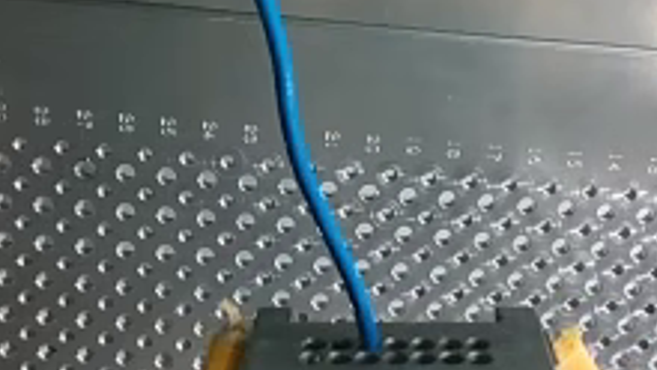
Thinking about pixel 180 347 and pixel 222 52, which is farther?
pixel 180 347

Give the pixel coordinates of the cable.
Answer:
(288, 108)

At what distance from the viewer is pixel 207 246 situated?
45.7 centimetres

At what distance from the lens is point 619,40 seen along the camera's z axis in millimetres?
421

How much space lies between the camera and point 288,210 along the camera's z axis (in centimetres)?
45.0

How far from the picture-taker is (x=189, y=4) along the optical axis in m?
0.428

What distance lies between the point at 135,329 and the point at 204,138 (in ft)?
0.358

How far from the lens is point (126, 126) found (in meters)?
0.444

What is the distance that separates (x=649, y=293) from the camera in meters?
0.452

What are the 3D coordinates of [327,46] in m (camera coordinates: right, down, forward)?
(0.000, -0.065, 0.429)

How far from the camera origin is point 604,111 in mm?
430

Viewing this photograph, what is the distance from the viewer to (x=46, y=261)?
1.520ft

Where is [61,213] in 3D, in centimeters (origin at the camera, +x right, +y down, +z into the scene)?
(-13.3, 1.5, 45.7)

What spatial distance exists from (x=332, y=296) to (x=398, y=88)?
0.113 metres

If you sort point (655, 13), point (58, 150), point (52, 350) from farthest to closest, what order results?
point (52, 350) → point (58, 150) → point (655, 13)

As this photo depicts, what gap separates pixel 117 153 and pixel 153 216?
0.035 meters

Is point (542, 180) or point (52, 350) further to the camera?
point (52, 350)

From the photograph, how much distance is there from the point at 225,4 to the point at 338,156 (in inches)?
3.49
